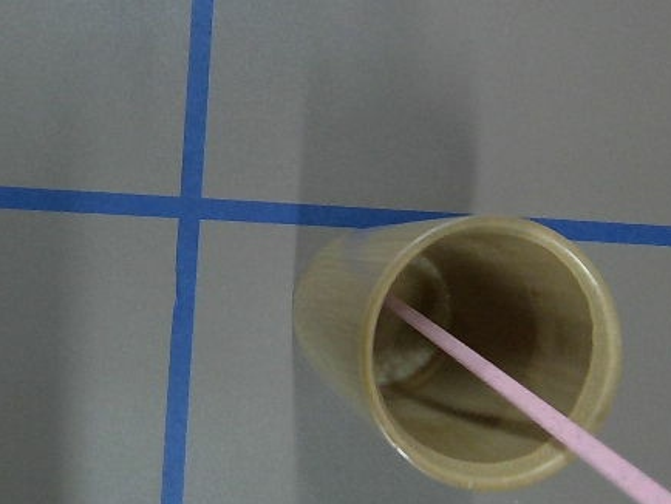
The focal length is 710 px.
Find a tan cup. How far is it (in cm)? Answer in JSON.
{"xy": [504, 283], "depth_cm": 28.3}
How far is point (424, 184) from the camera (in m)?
0.350
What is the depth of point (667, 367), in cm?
36.1
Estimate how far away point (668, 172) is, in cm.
36.3
